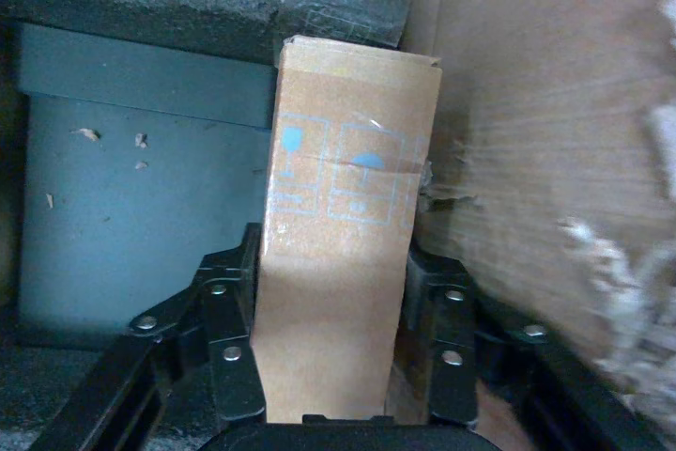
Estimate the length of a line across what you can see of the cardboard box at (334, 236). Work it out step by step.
Actual span ≈ 4.8 cm
Edges: (263, 225), (407, 248)
Span in the image = √((407 − 263)² + (248 − 225)²) = 146 px
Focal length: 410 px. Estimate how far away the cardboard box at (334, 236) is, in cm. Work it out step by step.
Distance = focal length × actual span ÷ span in the image = 410 × 4.8 ÷ 146 = 13.5 cm
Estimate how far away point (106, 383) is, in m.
0.084
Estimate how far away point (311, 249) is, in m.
0.134
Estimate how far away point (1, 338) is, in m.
0.283
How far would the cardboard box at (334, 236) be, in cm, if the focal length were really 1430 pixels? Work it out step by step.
Distance = focal length × actual span ÷ span in the image = 1430 × 4.8 ÷ 146 = 47.0 cm
